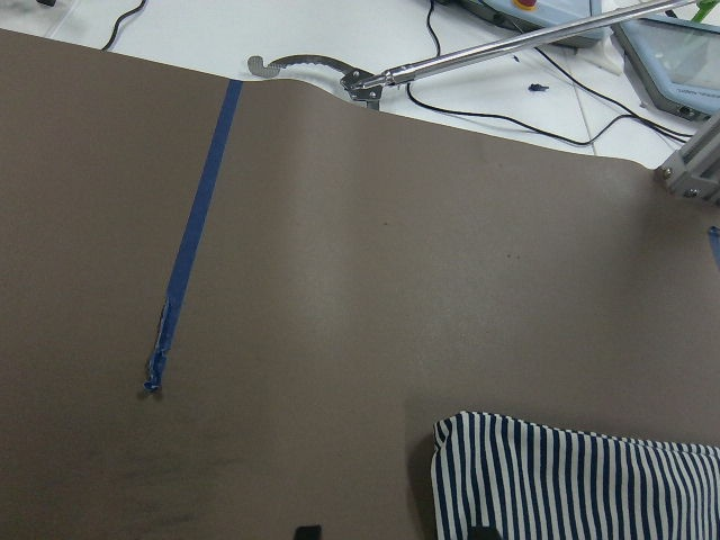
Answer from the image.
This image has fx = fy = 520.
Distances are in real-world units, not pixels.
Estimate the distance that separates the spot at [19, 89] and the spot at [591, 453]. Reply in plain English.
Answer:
Best guess: 42.5 centimetres.
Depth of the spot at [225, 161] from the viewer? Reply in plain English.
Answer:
35.6 centimetres from the camera.
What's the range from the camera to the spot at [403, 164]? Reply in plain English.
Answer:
About 39.3 centimetres.
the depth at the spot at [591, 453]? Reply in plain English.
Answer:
Looks like 28.9 centimetres.
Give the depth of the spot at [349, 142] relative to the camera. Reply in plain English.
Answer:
Depth: 39.3 centimetres.
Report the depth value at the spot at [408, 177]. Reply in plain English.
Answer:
About 38.7 centimetres from the camera.
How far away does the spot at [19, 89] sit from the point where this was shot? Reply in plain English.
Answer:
Close to 35.0 centimetres.
